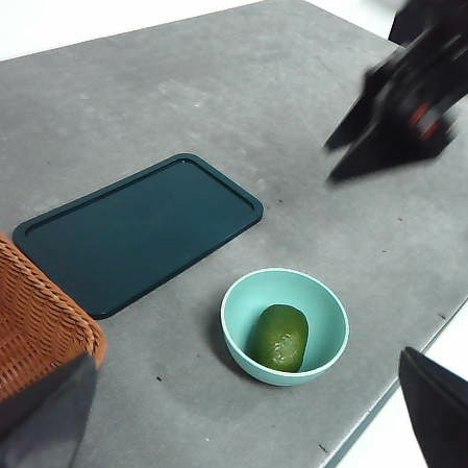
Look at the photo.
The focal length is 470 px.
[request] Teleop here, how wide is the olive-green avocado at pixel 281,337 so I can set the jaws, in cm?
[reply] 5.1
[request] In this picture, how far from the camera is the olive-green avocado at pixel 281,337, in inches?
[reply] 16.9
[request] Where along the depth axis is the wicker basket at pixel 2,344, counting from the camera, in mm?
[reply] 426
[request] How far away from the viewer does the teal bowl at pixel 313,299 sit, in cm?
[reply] 47.7
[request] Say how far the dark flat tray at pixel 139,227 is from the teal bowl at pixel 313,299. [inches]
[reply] 8.8
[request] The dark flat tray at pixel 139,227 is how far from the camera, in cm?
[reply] 55.6
